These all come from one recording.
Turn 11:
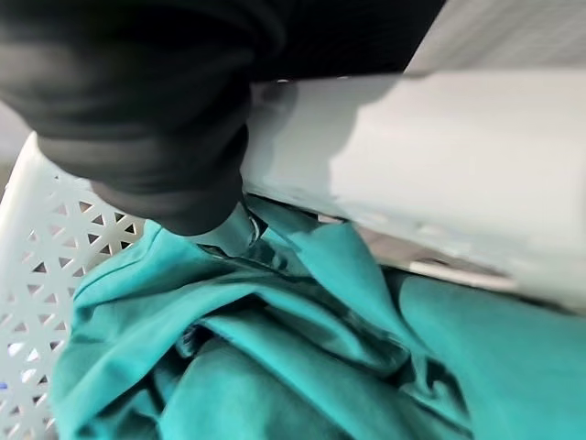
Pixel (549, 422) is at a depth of 7.0 cm.
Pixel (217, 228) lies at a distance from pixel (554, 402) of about 9.6 cm.
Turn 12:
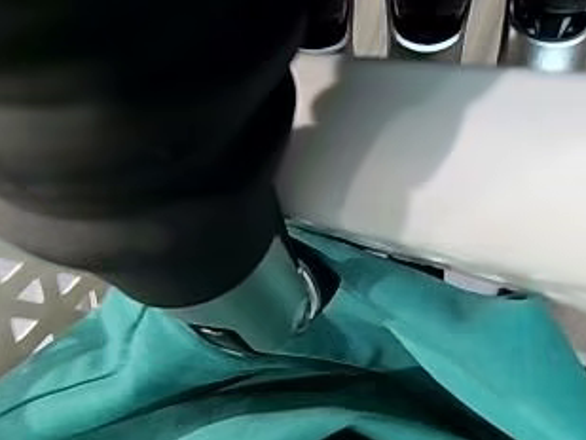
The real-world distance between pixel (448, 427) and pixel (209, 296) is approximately 6.1 cm.
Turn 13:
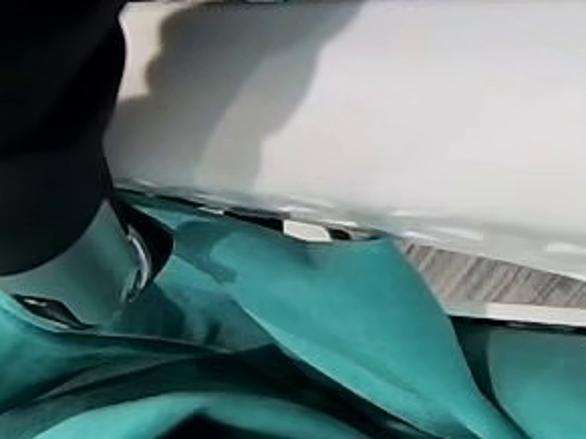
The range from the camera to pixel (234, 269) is 10.8 cm.
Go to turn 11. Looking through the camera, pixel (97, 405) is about 10.8 cm away.
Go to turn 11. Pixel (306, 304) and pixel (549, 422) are 7.1 cm apart.
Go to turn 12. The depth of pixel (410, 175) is 9.0 cm.
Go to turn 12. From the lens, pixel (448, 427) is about 11.2 cm away.
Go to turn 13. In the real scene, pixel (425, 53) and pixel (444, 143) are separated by 1.2 cm, point to point.
